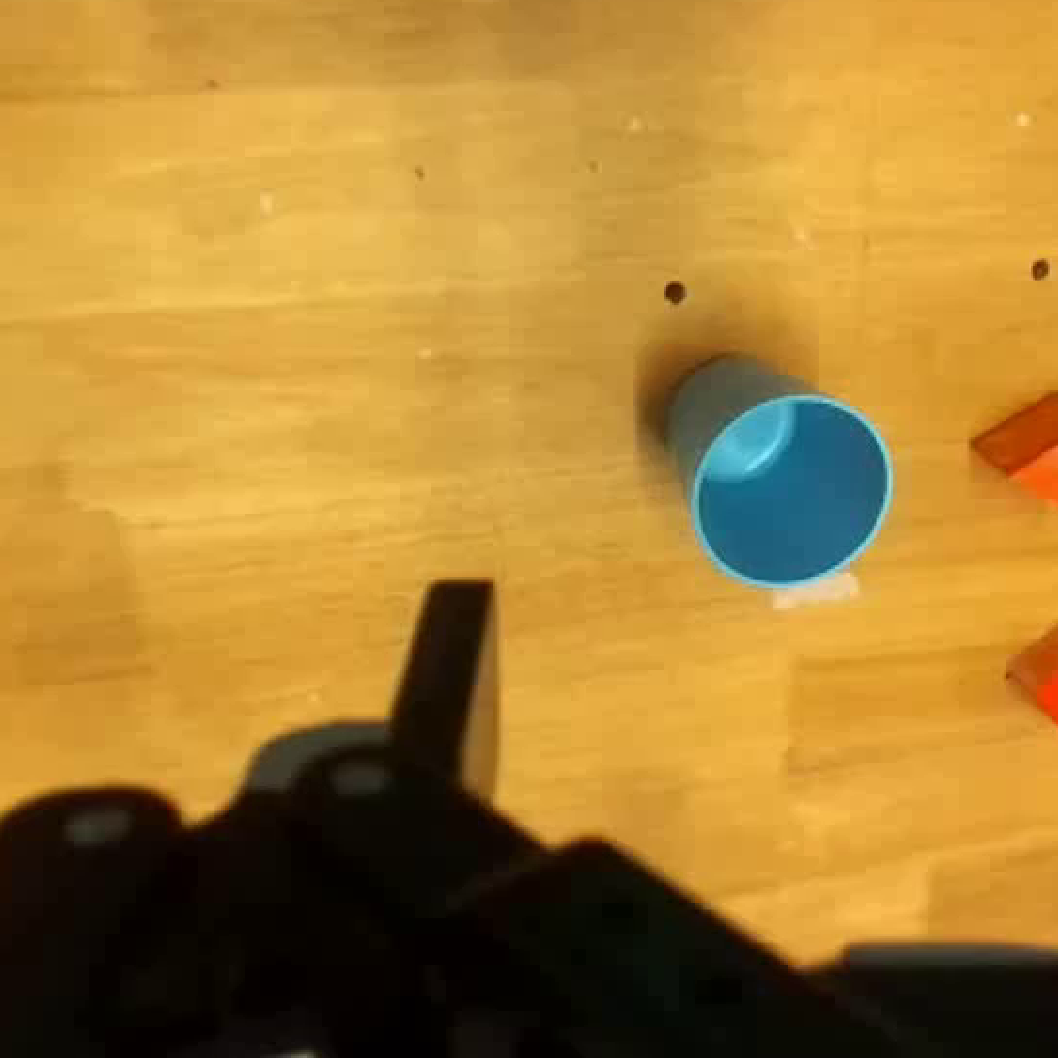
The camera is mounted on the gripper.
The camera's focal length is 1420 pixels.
Suppose the image were accidentally flipped top-to-bottom. On which side of centre would the light blue cup then be, left or right?
Answer: right
Does the left side of the frame lie nearer to the light blue cup than the right side does?
Answer: no
